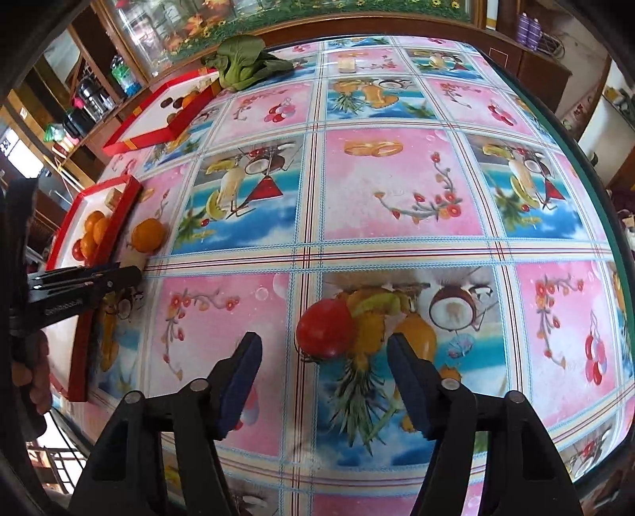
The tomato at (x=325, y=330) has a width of 3 cm.
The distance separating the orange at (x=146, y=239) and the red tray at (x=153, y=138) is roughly 24 cm.
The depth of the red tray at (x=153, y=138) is 28 cm.
